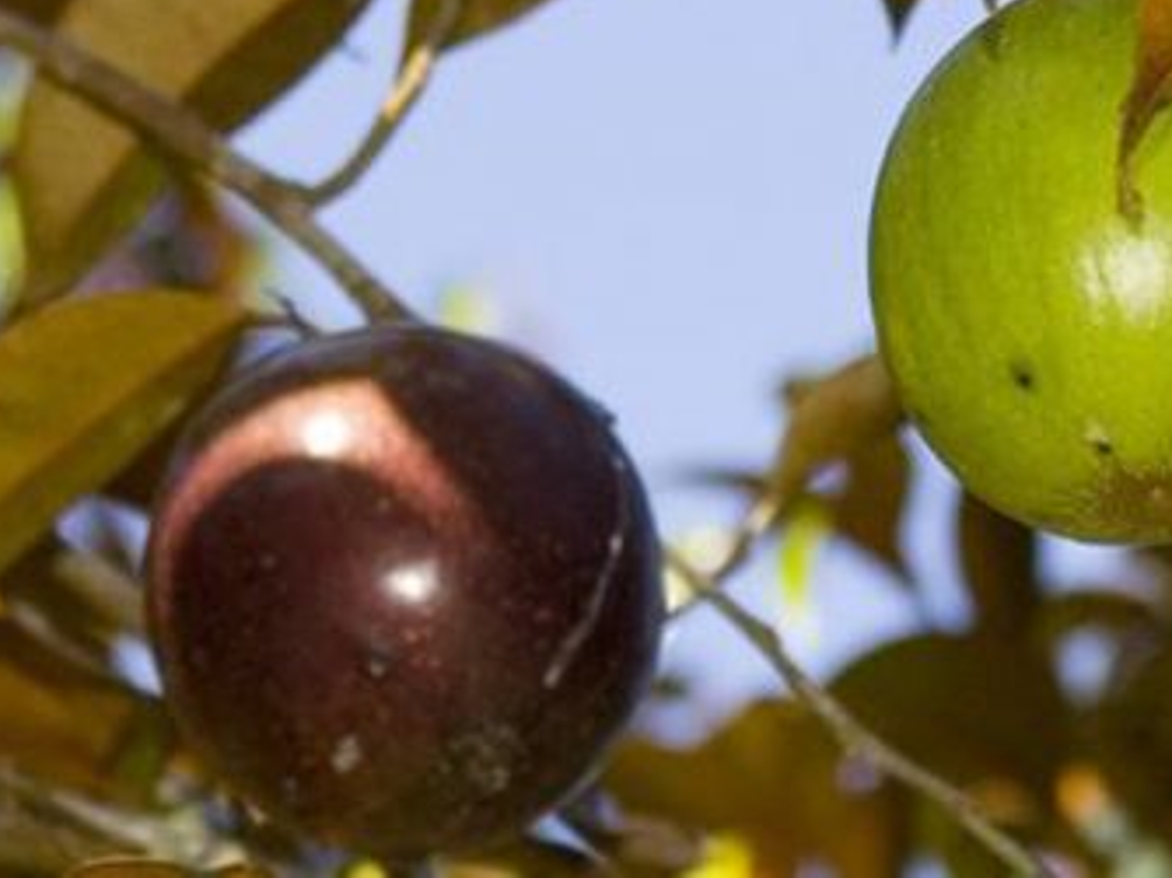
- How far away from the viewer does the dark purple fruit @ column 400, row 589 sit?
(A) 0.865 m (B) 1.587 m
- (A)
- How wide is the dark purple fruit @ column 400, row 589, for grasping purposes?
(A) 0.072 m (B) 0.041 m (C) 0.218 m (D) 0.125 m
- (A)
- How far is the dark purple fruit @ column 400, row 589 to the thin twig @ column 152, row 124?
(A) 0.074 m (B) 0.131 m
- (B)
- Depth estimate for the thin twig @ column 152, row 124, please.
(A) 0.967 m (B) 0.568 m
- (A)
